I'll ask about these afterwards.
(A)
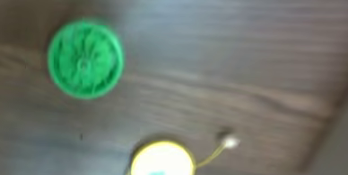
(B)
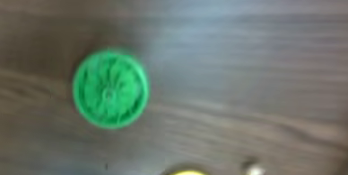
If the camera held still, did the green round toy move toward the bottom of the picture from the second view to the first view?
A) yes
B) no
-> B) no
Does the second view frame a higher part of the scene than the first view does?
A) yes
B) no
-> A) yes
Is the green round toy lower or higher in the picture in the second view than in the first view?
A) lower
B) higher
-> A) lower
